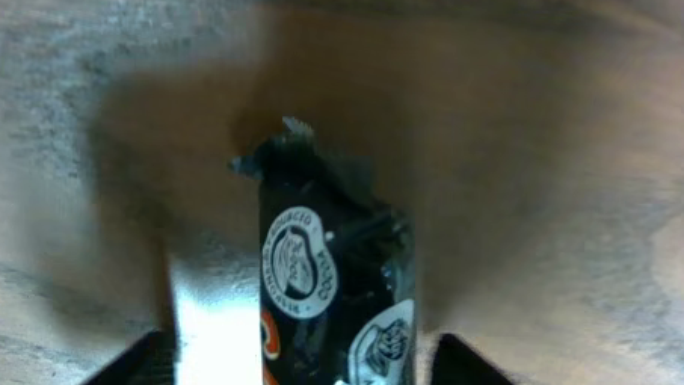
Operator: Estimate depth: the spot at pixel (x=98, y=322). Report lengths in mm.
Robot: about 91 millimetres
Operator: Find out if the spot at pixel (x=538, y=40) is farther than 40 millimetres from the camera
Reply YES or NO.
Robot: YES
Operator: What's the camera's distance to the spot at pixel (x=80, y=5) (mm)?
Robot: about 71 millimetres
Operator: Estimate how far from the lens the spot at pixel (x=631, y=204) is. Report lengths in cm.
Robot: about 10.2 centimetres
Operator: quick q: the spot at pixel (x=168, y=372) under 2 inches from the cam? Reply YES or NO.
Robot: NO
